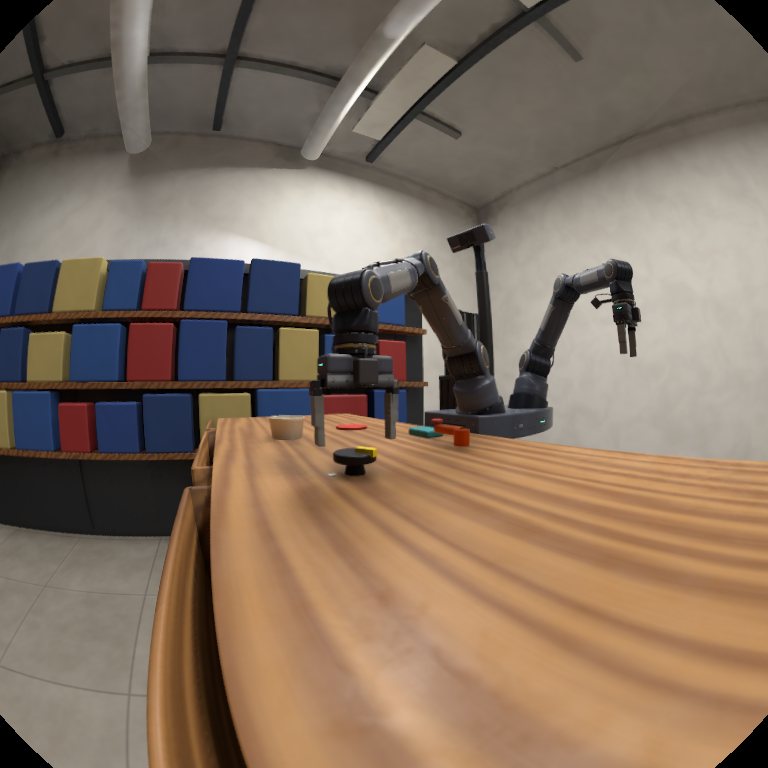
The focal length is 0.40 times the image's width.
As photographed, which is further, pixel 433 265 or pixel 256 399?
pixel 256 399

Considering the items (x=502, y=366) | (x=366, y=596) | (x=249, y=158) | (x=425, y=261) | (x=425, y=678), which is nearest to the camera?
(x=425, y=678)

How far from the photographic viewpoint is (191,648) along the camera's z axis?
0.158 m

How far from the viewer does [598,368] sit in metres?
2.989

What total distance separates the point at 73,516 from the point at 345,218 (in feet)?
12.907

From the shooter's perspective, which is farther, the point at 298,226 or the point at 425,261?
the point at 298,226

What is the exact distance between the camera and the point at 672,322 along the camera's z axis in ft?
7.023

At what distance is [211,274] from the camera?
150.6 cm

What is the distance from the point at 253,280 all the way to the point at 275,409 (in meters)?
0.783

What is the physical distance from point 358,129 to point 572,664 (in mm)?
3908

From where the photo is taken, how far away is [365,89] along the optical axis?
6.790 ft

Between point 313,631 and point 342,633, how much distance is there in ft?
0.053

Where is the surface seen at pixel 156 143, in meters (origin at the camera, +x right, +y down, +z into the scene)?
(-2.672, -2.824, 2.059)

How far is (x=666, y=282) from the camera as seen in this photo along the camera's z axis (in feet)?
7.030

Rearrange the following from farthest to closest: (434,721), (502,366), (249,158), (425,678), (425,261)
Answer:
(502,366), (249,158), (425,261), (425,678), (434,721)

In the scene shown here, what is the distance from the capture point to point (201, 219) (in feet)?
8.139

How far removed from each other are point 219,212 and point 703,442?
5584 millimetres

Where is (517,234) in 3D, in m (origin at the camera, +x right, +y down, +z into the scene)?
(1.995, -2.234, 3.890)

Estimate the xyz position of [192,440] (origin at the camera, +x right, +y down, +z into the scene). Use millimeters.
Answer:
(-1075, 317, 1463)

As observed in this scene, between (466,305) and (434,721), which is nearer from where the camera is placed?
(434,721)

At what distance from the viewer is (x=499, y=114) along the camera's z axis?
233.2 cm

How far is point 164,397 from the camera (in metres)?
1.375

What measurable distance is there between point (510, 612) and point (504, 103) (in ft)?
13.045
